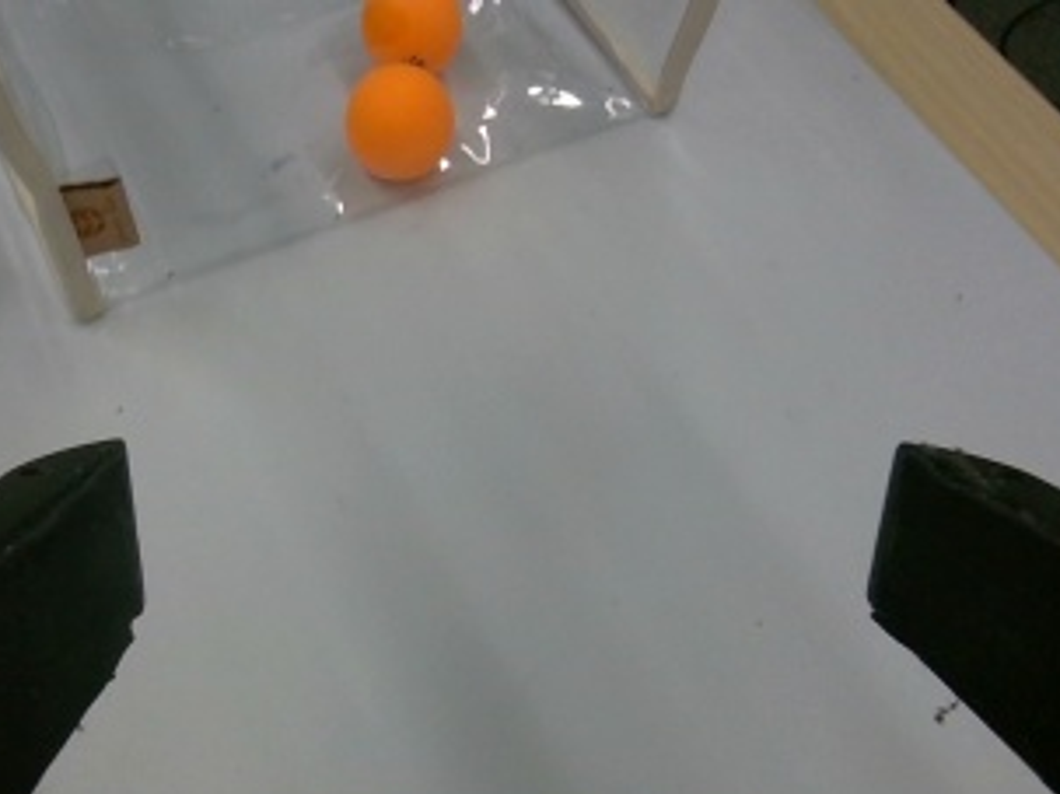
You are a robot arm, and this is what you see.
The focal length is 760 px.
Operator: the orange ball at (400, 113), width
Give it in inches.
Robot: 1.5 in
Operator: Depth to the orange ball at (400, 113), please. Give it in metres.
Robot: 0.270 m
